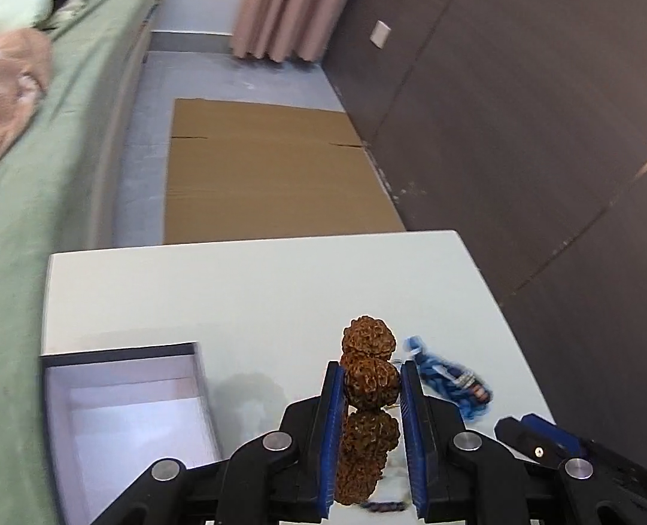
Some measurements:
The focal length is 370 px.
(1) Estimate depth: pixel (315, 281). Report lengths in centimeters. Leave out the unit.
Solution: 33.3
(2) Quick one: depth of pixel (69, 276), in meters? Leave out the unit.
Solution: 0.256
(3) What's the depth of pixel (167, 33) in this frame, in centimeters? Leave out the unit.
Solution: 130.2
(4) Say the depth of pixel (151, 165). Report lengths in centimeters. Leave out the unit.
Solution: 96.2
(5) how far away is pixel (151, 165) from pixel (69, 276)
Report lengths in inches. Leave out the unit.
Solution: 32.1
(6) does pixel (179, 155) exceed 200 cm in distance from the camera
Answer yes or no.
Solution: no
